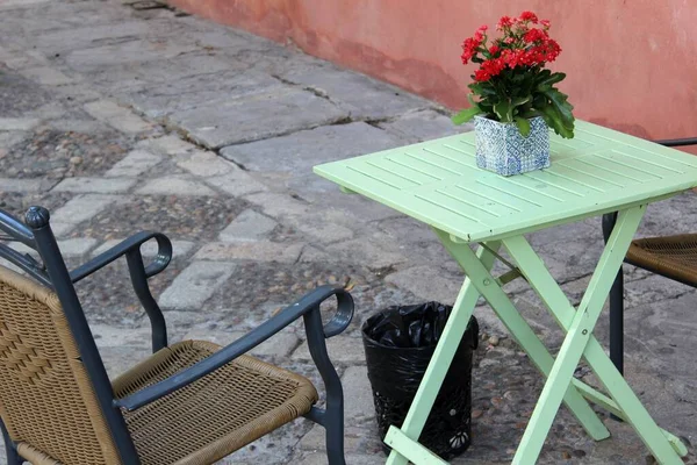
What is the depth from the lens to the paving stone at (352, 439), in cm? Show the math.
Edges: (300, 439), (379, 440)
Real size parallel to the image plane ≈ 21.6 cm
Apparent size = √((379 − 300)² + (440 − 439)²) = 79 px
Focal length ≈ 1150 px
Depth = focal length × real size / apparent size = 1150 × 21.6 / 79 = 314.4 cm
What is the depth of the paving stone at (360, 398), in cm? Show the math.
Edges: (354, 366), (360, 420)
Real size parallel to the image plane ≈ 16.0 cm
Apparent size = √((360 − 354)² + (420 − 366)²) = 54 px
Depth = focal length × real size / apparent size = 1150 × 16.0 / 54 = 340.7 cm
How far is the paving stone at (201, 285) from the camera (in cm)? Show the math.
Edges: (159, 305), (234, 264)
Real size parallel to the image plane ≈ 31.6 cm
Apparent size = √((234 − 159)² + (305 − 264)²) = 85 px
Depth = focal length × real size / apparent size = 1150 × 31.6 / 85 = 427.5 cm
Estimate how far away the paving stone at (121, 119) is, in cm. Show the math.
Edges: (89, 102), (147, 131)
Real size parallel to the image plane ≈ 36.5 cm
Apparent size = √((147 − 89)² + (131 − 102)²) = 65 px
Depth = focal length × real size / apparent size = 1150 × 36.5 / 65 = 645.8 cm
